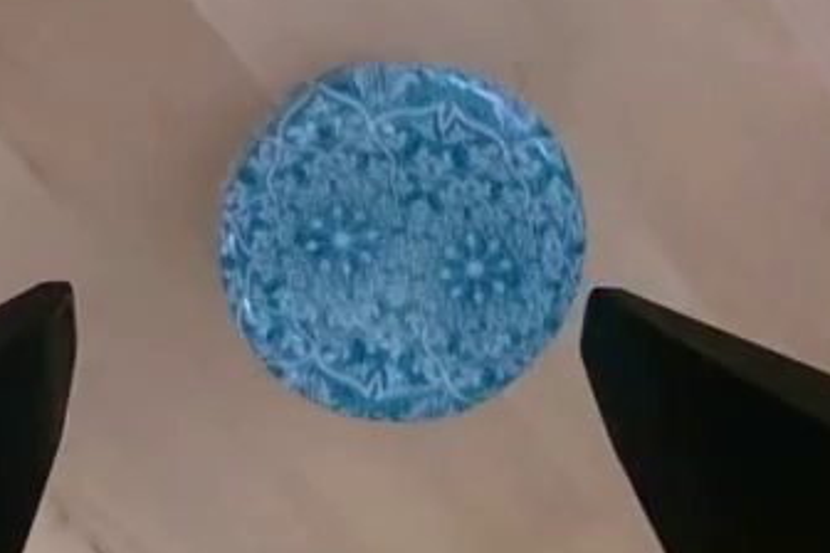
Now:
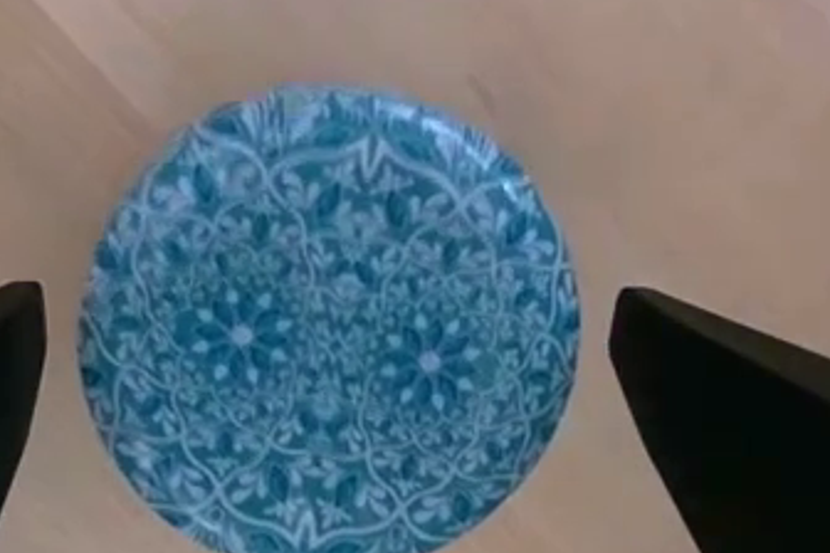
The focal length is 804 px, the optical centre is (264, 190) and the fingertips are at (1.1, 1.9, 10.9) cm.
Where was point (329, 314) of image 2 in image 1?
[406, 229]
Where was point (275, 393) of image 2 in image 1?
[361, 284]
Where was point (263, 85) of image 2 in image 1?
[348, 56]
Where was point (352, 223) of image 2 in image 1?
[427, 163]
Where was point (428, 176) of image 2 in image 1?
[485, 133]
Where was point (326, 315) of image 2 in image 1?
[403, 229]
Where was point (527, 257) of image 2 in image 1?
[552, 198]
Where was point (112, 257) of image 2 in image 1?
[252, 176]
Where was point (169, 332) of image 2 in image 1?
[289, 233]
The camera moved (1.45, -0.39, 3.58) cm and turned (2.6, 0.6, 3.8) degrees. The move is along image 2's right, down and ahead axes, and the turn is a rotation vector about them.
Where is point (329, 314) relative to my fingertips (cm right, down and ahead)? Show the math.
In image 1: (406, 229)
Lens distortion: small
With the camera's turn undone = (406, 229) rotated by (-2.6, -0.6, -3.8) degrees = (401, 256)
Shift in x = 401 − 329 = 72 px
Pixels from centre = 401 − 264 = 137 px
Depth = (focal length × move right − pixels from centre × move ahead) / shift = (804 × 1.45 − 137 × 3.58) / 72 = (1165.8 − 490.46) / 72 = 675.34 / 72 = 9.4 cm
Right of the camera = (x − centre x) × depth / focal length = (329 − 264) × 9.4 / 804 = 0.8 cm
Down from the camera = (y − centre y) × depth / focal length = (314 − 190) × 9.4 / 804 = 1.4 cm
Offset = (right, down, depth) − fingertips = (0.8, 1.4, 9.4) − (1.1, 1.9, 10.9) = (-0.3, -0.5, -1.5) cm
Would the fingertips close on that exact spot? yes
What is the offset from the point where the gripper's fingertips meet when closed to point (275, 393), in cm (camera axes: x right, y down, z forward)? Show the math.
In image 1: (361, 284)
Lens distortion: small
With the camera's turn undone = (361, 284) rotated by (-2.6, -0.6, -3.8) degrees = (360, 315)
Shift in x = 360 − 275 = 85 px
Pixels from centre = 360 − 264 = 96 px
Depth = (focal length × move right − pixels from centre × move ahead) / shift = (804 × 1.45 − 96 × 3.58) / 85 = (1165.8 − 343.68) / 85 = 822.12 / 85 = 9.7 cm
Right of the camera = (x − centre x) × depth / focal length = (275 − 264) × 9.7 / 804 = 0.1 cm
Down from the camera = (y − centre y) × depth / focal length = (393 − 190) × 9.7 / 804 = 2.4 cm
Offset = (right, down, depth) − fingertips = (0.1, 2.4, 9.7) − (1.1, 1.9, 10.9) = (-1.0, 0.5, -1.2) cm
Would the fingertips close on that exact spot? yes
